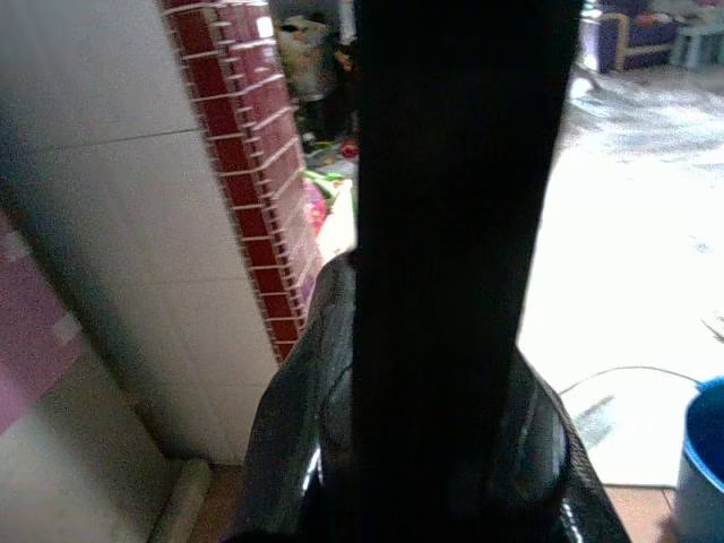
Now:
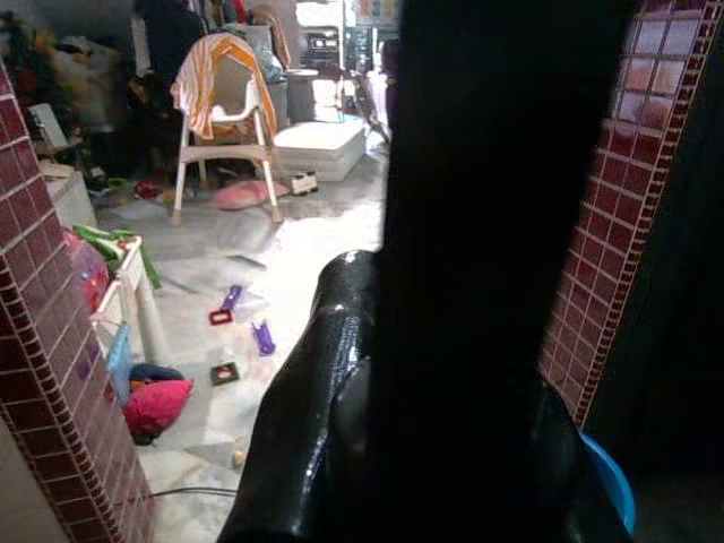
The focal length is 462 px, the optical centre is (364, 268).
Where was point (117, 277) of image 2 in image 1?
[331, 212]
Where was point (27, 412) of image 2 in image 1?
[274, 303]
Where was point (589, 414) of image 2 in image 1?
out of view
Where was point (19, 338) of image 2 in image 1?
[272, 240]
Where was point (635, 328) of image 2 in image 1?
out of view
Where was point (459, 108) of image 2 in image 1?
on the gripper
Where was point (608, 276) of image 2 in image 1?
out of view
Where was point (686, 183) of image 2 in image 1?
out of view
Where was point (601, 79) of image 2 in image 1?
on the gripper
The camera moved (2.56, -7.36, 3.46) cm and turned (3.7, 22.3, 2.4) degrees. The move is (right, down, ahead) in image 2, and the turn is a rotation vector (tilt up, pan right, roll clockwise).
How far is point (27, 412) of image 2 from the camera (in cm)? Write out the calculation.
In image 1: (274, 303)
Lens distortion: small
Without the rotation = (274, 303) rotated by (-3.7, -22.3, -2.4) degrees = (61, 351)
Parallax in y = 351 - 412 = -61 px
Pixels from centre = 351 - 268 = 83 px
Depth = (focal length * move down - pixels from centre * move ahead) / parallax = (462 * (-7.36) - 83 * 3.46) / (-61) = (-3400.32 - 287.18) / (-61) = -3687.5 / (-61) = 60.5 cm
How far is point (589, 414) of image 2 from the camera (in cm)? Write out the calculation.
In image 1: out of view, so can't triangulate
Depth by eye ~ 90.5 cm
